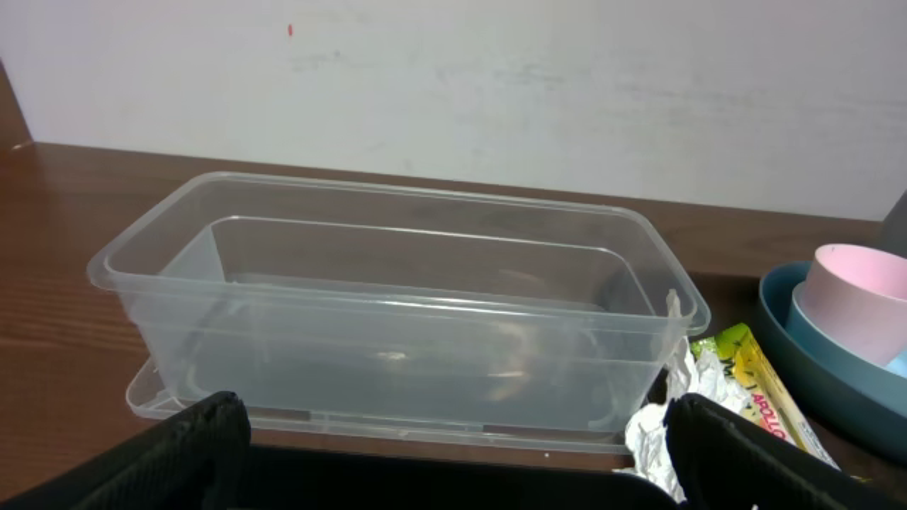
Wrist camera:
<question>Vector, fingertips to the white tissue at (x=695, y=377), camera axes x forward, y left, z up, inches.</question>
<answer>(7.0, -5.6, -1.5)</answer>
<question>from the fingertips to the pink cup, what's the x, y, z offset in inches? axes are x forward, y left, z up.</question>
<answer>(7.9, -10.3, 0.5)</answer>
